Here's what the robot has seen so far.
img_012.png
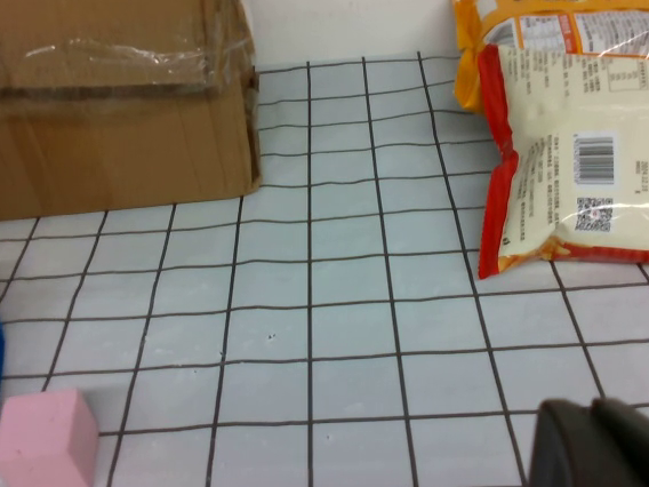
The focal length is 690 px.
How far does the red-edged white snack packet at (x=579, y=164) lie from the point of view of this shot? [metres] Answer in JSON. {"value_m": 0.399}
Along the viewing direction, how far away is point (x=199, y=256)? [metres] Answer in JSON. {"value_m": 0.451}
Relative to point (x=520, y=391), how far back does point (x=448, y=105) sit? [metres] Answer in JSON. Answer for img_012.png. {"value_m": 0.201}
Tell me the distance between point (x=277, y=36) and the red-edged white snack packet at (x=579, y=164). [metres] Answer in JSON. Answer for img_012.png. {"value_m": 0.311}
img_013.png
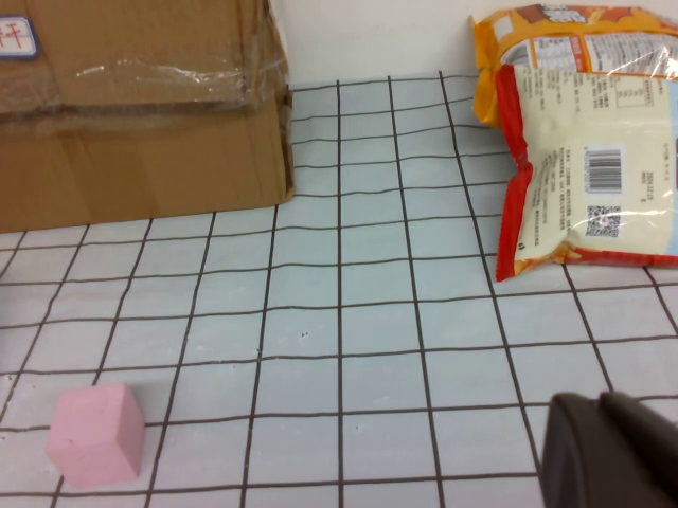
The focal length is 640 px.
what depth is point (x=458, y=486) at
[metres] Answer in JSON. {"value_m": 0.323}
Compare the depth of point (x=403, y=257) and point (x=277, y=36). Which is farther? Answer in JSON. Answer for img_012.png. {"value": "point (x=277, y=36)"}
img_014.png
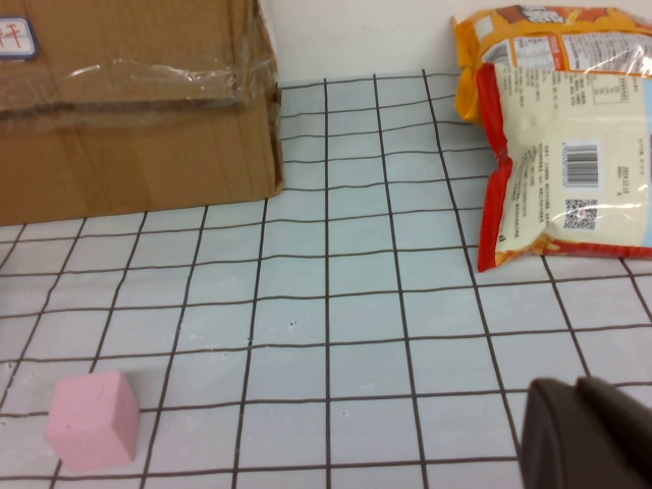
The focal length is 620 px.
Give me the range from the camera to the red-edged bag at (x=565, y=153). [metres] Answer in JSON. {"value_m": 0.397}
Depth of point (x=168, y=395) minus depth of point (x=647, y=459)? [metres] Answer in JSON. {"value_m": 0.280}
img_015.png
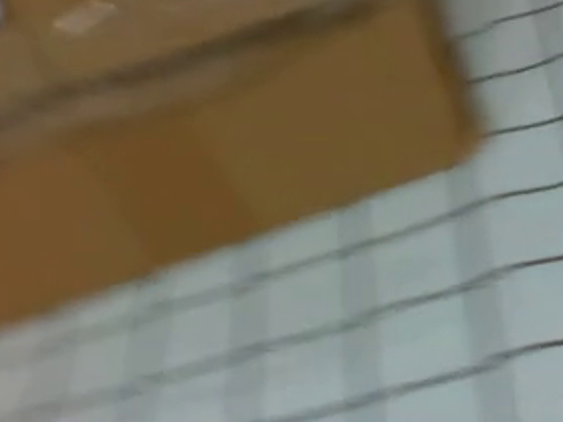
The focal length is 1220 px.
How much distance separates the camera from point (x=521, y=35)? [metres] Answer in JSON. {"value_m": 0.545}
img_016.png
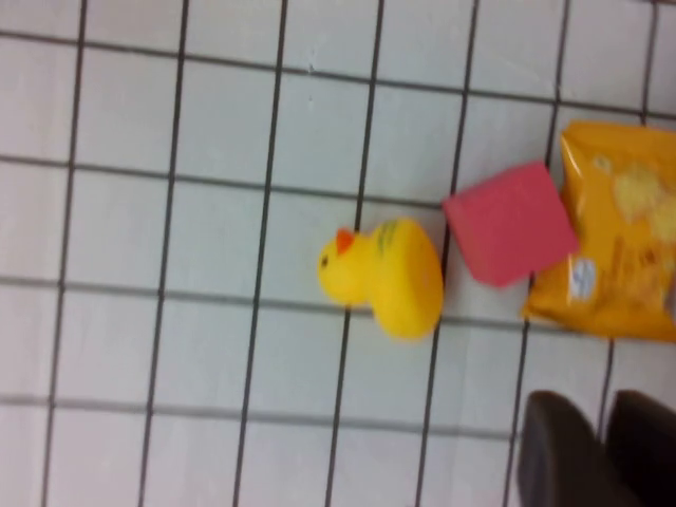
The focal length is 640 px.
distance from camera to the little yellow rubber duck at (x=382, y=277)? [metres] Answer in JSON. {"value_m": 0.237}
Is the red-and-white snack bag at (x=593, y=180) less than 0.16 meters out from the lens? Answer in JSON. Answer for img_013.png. {"value": false}
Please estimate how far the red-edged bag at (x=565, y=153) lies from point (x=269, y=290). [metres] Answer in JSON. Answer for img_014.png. {"value_m": 0.213}
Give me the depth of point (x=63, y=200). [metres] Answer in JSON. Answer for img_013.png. {"value_m": 0.475}
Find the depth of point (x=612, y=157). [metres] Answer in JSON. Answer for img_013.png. {"value_m": 0.393}
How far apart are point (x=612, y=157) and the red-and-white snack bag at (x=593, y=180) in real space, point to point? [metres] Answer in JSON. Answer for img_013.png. {"value_m": 0.018}
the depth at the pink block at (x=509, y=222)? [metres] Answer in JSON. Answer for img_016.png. {"value_m": 0.246}
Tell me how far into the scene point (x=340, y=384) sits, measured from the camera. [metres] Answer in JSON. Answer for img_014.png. {"value_m": 0.364}
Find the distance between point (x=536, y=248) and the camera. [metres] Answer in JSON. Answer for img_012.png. {"value_m": 0.398}
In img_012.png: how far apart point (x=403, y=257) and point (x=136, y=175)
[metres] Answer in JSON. {"value_m": 0.189}
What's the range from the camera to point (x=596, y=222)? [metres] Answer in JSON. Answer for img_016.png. {"value_m": 0.258}
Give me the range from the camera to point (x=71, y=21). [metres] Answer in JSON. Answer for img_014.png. {"value_m": 0.374}
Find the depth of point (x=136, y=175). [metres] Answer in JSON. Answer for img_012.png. {"value_m": 0.471}
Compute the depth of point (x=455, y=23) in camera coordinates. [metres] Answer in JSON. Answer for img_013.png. {"value_m": 0.585}
